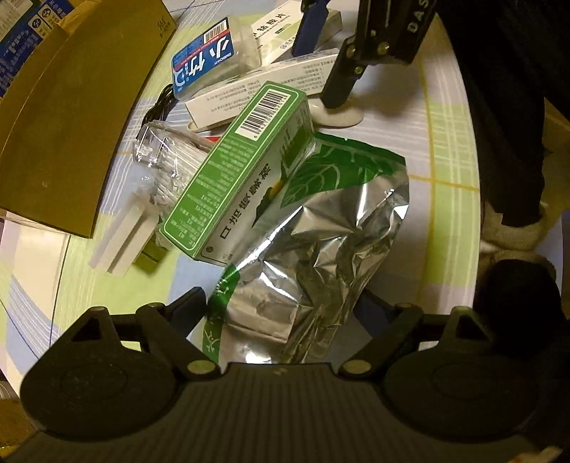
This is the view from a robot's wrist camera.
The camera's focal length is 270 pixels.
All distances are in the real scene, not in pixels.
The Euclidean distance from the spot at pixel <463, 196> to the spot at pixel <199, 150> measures 187 millimeters.
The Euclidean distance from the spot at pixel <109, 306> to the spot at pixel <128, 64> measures 277 millimeters.
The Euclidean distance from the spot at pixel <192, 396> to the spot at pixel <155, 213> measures 136 millimeters.
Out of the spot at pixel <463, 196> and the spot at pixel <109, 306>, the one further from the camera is the spot at pixel <109, 306>.
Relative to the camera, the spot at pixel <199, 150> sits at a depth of 167 millimeters.
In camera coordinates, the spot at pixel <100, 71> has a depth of 193 millimeters.
